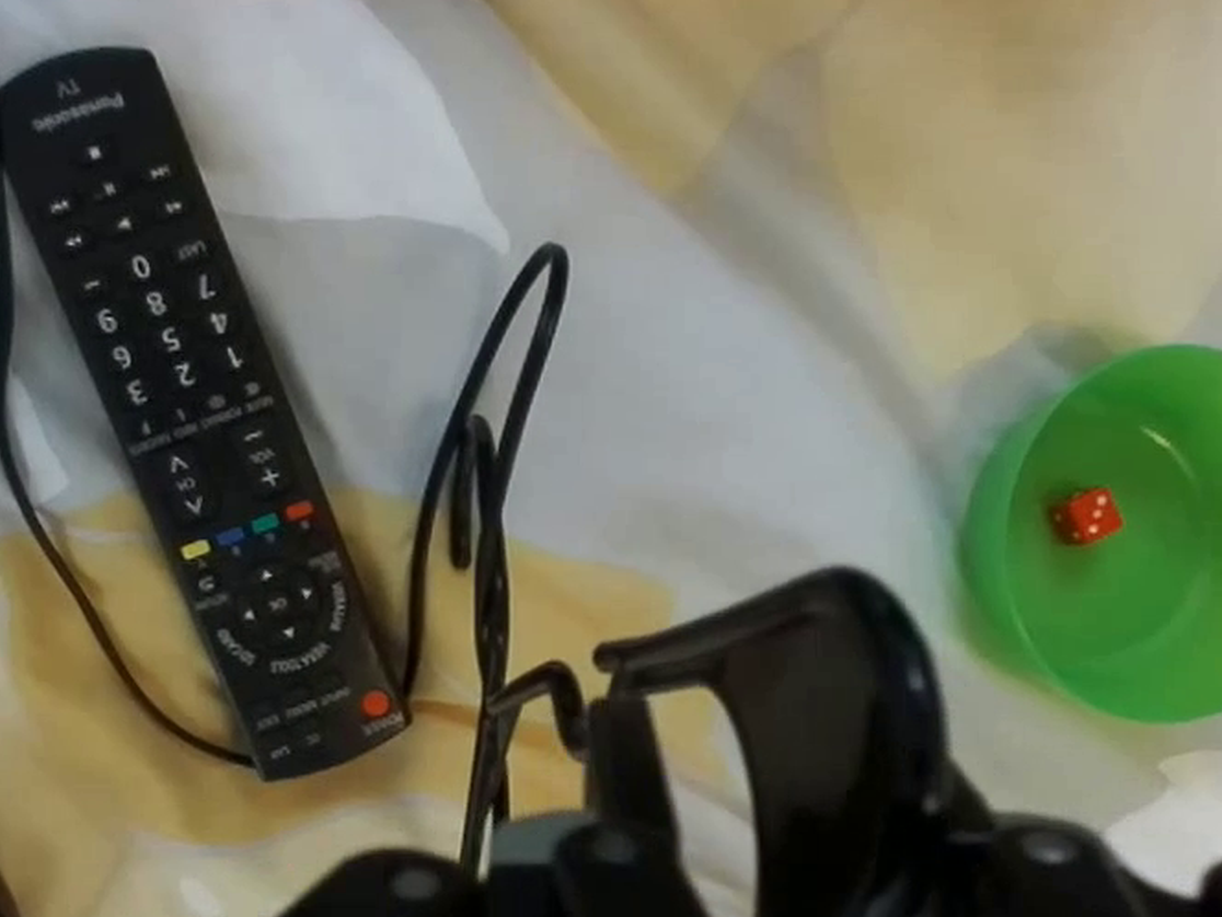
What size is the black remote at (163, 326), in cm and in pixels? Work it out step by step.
Actual size ~ 21.2 cm
Edges: (57, 57), (336, 762)
Size in the image = sqrt((336 - 57)**2 + (762 - 57)**2) = 758 px
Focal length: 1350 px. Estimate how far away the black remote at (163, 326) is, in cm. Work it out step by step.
Depth = focal length * actual size / size in the image = 1350 * 21.2 / 758 = 37.8 cm
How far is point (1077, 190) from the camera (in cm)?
43.6
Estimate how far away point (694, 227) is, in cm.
41.3
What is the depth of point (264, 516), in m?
0.395
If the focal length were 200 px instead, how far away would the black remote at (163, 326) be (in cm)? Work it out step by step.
Depth = focal length * actual size / size in the image = 200 * 21.2 / 758 = 5.6 cm
